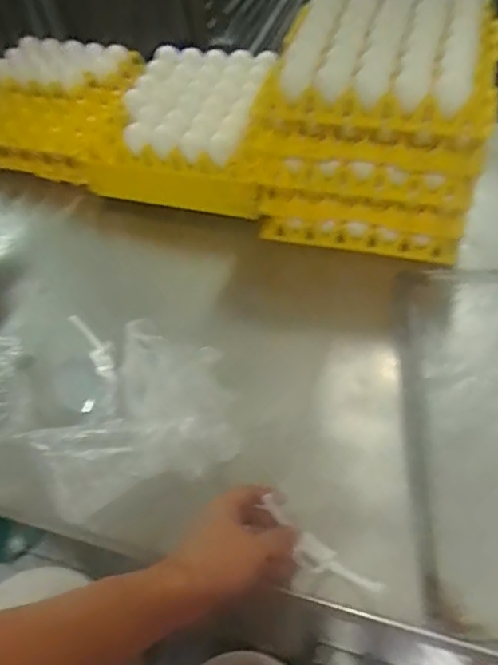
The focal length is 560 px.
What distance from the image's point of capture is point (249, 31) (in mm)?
1543

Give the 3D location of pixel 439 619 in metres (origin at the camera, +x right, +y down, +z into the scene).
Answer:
(0.178, 0.269, 0.495)

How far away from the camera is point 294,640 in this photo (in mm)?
1063

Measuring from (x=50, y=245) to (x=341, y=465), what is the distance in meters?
0.626

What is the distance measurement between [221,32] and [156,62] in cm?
46.7

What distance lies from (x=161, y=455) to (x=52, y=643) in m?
0.245

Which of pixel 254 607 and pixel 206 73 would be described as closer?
pixel 206 73

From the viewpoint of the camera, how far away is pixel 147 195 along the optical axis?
95.1 cm

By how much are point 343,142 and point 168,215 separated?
1.087 feet

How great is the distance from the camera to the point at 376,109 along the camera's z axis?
27.01 inches

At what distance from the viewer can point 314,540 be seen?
54.6cm

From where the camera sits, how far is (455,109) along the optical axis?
65.2cm

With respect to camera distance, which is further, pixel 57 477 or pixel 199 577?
pixel 57 477

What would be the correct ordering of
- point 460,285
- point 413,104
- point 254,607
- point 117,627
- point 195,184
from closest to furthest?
point 117,627
point 413,104
point 460,285
point 195,184
point 254,607

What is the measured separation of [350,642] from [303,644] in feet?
0.330

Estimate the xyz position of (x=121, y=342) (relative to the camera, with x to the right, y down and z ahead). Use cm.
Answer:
(-15.9, 1.3, 70.5)

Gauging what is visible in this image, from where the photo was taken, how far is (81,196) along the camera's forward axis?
1006 mm

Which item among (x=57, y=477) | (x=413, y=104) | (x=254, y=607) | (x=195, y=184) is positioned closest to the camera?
(x=57, y=477)

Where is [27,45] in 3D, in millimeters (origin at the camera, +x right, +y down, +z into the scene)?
(-438, -565, 1174)

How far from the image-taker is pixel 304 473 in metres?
0.617

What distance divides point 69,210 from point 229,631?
2.735 feet

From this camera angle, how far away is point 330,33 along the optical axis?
29.73 inches

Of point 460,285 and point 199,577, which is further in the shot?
point 460,285
